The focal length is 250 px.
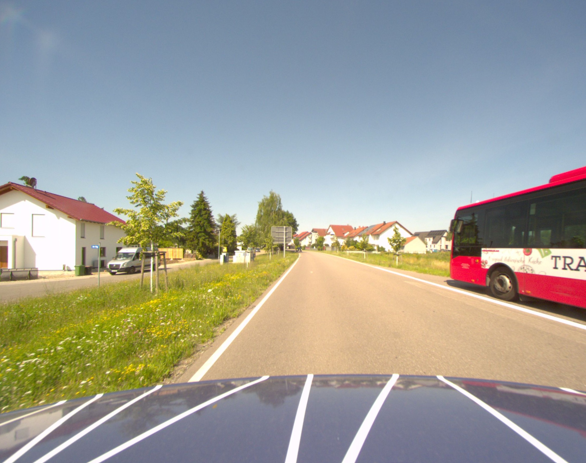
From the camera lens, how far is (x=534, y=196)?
5813 mm

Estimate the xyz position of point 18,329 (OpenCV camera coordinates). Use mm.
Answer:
(-6610, 2408, 6475)

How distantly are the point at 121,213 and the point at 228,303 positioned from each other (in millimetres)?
5199

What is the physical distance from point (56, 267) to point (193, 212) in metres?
26.6

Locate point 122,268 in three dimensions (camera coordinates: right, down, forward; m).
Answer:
(-15.42, 3.42, 24.05)

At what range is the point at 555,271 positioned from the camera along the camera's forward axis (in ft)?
16.3

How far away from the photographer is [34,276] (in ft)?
69.5

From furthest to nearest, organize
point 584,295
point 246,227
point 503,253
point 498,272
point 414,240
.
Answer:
point 414,240
point 246,227
point 498,272
point 503,253
point 584,295

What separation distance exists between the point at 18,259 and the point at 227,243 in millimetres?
45617

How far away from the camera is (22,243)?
25410 mm

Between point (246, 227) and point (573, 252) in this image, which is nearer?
point (573, 252)

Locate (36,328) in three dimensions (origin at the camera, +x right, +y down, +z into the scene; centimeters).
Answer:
(-631, 241, 657)

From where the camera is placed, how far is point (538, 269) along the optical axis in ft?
17.6

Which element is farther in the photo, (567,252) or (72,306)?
(72,306)

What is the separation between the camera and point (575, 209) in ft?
21.7

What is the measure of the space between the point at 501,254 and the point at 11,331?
12.6 m

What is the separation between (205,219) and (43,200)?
1061 inches

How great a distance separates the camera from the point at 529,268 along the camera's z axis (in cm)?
562

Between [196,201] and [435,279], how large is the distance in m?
49.0

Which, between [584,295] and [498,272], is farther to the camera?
[498,272]

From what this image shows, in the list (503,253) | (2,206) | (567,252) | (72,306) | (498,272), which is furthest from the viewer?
(2,206)

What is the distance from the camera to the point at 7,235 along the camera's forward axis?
1011 inches

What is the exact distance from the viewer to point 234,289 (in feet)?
30.8
